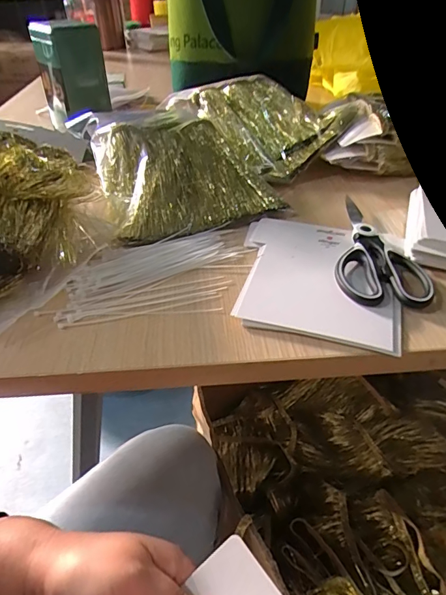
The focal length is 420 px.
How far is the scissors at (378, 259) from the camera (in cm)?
43.3
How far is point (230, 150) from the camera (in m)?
0.53
